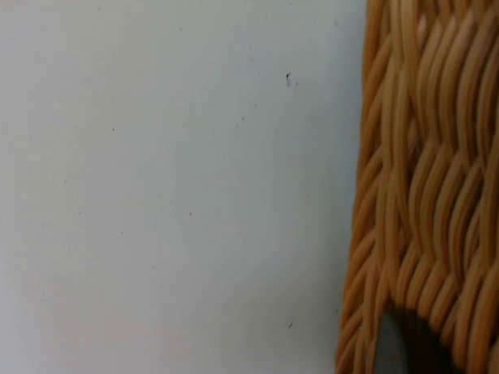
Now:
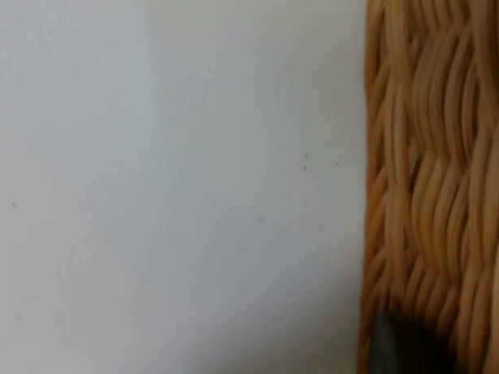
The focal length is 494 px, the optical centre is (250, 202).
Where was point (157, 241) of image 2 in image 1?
out of view
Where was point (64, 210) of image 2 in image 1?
out of view
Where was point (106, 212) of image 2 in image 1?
out of view
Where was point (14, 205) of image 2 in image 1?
out of view
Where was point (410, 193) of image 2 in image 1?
moved
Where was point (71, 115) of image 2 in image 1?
out of view
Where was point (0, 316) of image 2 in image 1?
out of view
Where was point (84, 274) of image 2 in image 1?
out of view
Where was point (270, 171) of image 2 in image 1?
out of view
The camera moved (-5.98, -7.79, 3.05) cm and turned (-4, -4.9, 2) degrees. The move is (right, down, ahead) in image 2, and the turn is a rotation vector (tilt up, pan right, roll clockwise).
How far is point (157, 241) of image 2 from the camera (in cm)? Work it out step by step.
Same point in image 1: out of view, so can't triangulate
Estimated depth ≈ 11.5 cm
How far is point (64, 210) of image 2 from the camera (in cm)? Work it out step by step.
Same point in image 1: out of view, so can't triangulate
Estimated depth ≈ 10.5 cm
